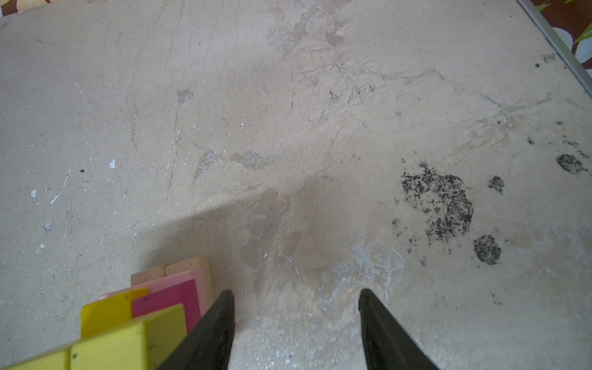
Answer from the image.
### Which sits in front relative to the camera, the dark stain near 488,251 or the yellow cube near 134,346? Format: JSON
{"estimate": "yellow cube"}

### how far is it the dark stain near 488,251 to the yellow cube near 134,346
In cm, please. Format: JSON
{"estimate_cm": 21.2}

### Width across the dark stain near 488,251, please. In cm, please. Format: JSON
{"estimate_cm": 1.7}

